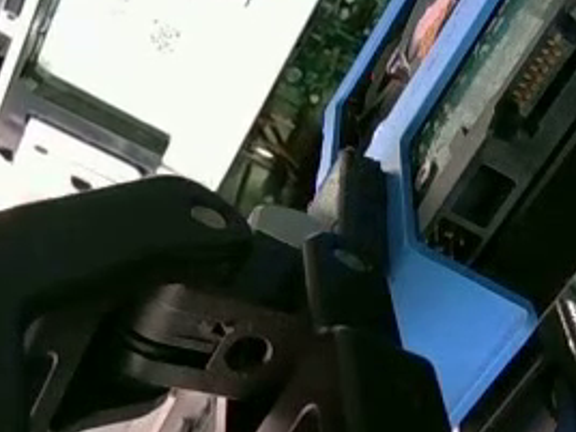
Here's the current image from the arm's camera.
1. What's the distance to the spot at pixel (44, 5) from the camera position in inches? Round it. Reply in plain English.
The spot at pixel (44, 5) lies at roughly 12 in from the camera.
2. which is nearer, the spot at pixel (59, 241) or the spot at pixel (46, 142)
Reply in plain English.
Of the spot at pixel (46, 142) and the spot at pixel (59, 241), the one nearer the lens is the spot at pixel (59, 241).
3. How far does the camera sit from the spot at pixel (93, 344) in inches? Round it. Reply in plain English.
Measured from the camera, the spot at pixel (93, 344) is 4 in away.
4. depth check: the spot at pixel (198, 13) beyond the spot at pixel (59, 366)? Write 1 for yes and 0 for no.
1
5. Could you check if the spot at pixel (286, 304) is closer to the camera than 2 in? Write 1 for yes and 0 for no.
0
